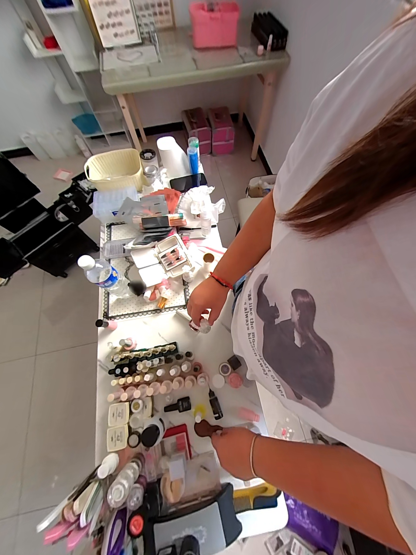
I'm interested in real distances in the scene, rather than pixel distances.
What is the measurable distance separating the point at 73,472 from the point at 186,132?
2604mm

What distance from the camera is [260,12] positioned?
1183mm

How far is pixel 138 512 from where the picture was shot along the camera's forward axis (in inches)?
15.33

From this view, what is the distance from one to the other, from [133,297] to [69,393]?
111.2 centimetres

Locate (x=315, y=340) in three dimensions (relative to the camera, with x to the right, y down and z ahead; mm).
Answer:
(107, 62, 192)

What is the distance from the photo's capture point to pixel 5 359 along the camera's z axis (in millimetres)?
1250

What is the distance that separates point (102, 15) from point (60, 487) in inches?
112.19

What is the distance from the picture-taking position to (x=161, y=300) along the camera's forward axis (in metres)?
0.614

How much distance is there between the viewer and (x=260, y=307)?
1.062 feet

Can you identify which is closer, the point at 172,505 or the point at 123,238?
the point at 172,505

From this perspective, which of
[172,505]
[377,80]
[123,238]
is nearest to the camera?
[377,80]

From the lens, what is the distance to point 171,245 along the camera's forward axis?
0.686 m

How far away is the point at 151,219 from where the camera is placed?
68.3 centimetres

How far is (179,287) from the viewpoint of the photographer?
0.652m

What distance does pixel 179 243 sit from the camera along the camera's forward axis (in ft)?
2.163

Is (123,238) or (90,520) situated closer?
(90,520)

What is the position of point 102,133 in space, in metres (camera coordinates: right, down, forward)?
(-1.034, -1.405, 1.898)

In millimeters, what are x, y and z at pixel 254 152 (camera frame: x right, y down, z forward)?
(419, -1115, 1734)

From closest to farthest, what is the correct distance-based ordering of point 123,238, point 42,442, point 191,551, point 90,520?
point 90,520 < point 191,551 < point 123,238 < point 42,442

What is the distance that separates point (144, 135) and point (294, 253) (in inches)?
100.26

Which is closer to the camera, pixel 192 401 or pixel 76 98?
pixel 192 401

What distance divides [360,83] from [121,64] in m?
1.736

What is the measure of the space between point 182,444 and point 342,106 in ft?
2.223
